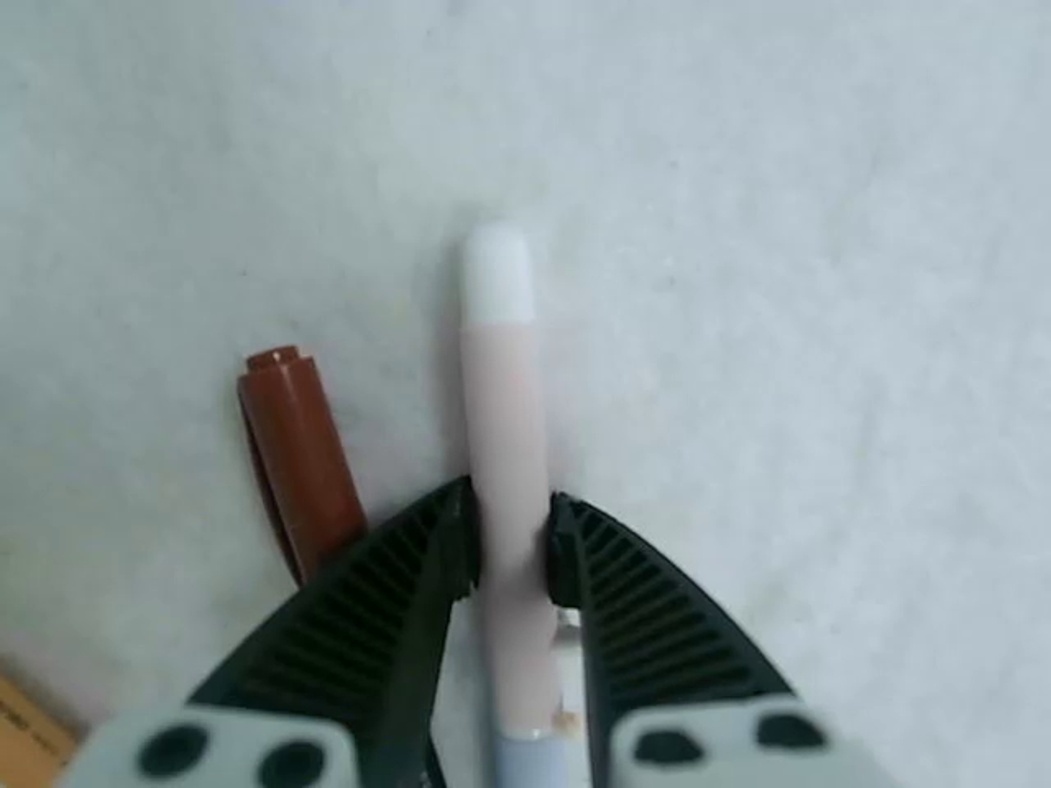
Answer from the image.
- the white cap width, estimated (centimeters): 1
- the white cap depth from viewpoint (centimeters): 12
